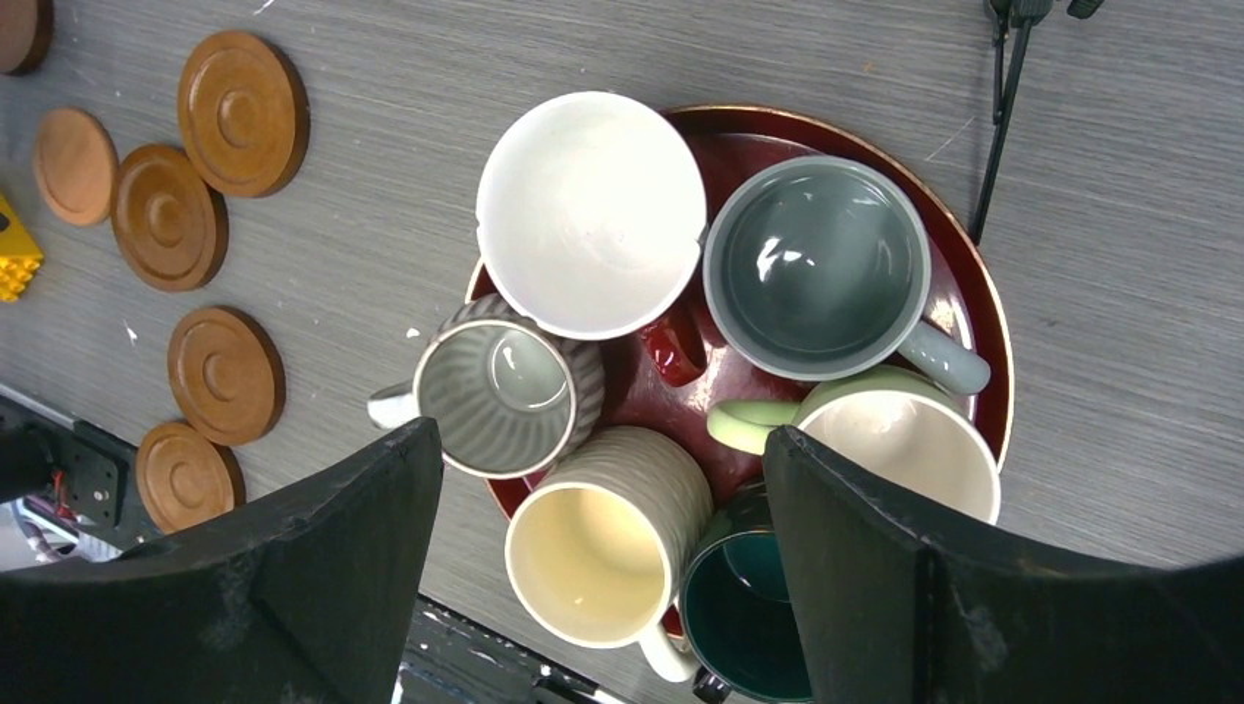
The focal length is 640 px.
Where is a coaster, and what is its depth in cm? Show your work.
Pixel: (226, 373)
Opposite edges: (204, 308), (248, 442)
Span in the image = √((248 - 204)² + (442 - 308)²) = 141 px
Physical span ≈ 10.7 cm
Depth = focal length × physical span / span in the image = 640 × 10.7 / 141 = 48.6 cm
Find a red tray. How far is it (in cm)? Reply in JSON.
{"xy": [744, 138], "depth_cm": 33.3}
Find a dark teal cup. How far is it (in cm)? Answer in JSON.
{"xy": [740, 629], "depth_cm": 33.6}
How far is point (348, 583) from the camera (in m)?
0.10
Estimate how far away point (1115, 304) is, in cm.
30.1
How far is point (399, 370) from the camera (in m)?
0.44
